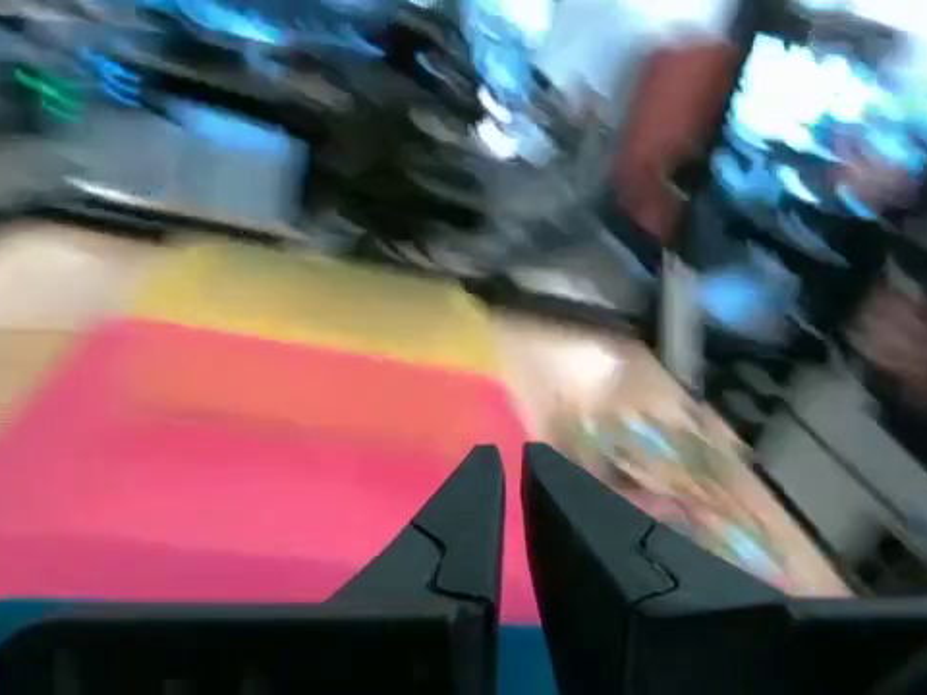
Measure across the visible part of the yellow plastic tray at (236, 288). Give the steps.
Real span ≈ 27.3 cm
Edge pixels: (151, 273), (492, 329)
Apparent span = √((492 - 151)² + (329 - 273)²) = 346 px
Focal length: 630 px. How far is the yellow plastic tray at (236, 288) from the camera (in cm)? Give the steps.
Depth = focal length × real span / apparent span = 630 × 27.3 / 346 = 49.7 cm
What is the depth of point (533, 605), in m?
0.260
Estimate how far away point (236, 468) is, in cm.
37.7
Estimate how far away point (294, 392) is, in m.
0.407
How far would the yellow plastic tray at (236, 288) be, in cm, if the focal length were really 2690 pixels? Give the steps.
Depth = focal length × real span / apparent span = 2690 × 27.3 / 346 = 212.2 cm
